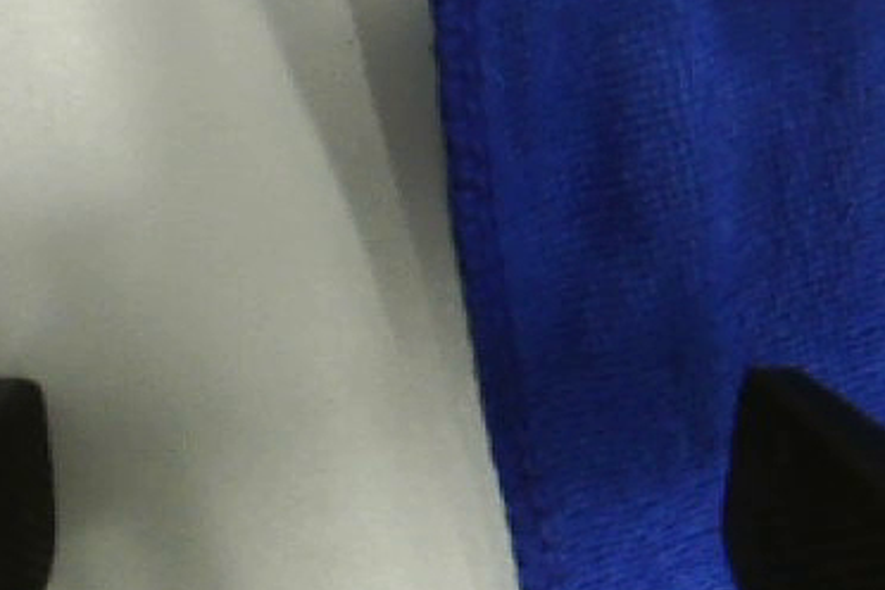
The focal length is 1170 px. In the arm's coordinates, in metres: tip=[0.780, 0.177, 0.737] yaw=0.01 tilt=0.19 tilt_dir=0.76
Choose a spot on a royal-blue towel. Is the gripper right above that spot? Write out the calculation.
Royal-blue towel: pixel (748, 141)
Spot straight below the gripper: (367, 402)
Offset right in the image ≈ 0.042 m
Offset up in the image ≈ 0.030 m
Image right, in the arm's axes = (cos(yaw), sin(yaw)) = (cos(0.01), sin(0.01)) = (1.000, 0.010)
Image up, in the arm's axes = (-sin(yaw), cos(yaw)) = (-0.010, 1.000)
Move = offset right * image right + offset up * image up = 0.042 * (1.000, 0.010) + 0.030 * (-0.010, 1.000) = (0.042, 0.030) m
New position = tip + move = (0.780, 0.177) + (0.042, 0.030) = (0.822, 0.207) m
Distance to move = sqrt(0.042^2 + 0.030^2) = 0.052 m
Lined up (within 0.02 m)? 0.052 >= 0.02, so no
